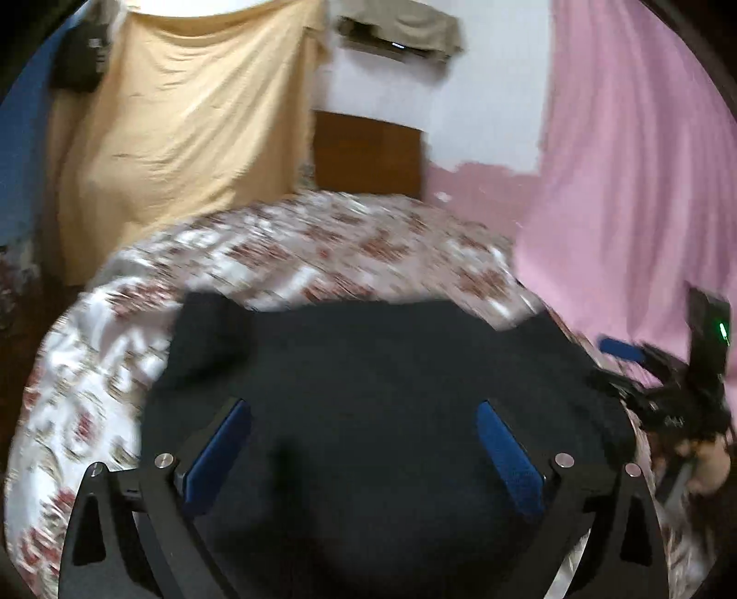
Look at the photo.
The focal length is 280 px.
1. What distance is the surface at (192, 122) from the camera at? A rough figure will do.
It's about 78 centimeters away.
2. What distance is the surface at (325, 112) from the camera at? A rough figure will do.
It's about 124 centimeters away.
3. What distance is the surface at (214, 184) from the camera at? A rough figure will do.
It's about 86 centimeters away.
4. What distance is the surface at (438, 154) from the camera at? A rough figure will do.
It's about 151 centimeters away.
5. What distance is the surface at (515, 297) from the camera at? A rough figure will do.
It's about 62 centimeters away.
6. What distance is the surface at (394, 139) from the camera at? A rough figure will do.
It's about 146 centimeters away.
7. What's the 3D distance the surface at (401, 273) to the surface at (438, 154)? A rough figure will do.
It comes to 130 centimeters.
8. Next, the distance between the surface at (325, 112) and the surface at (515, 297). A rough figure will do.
The distance is about 138 centimeters.
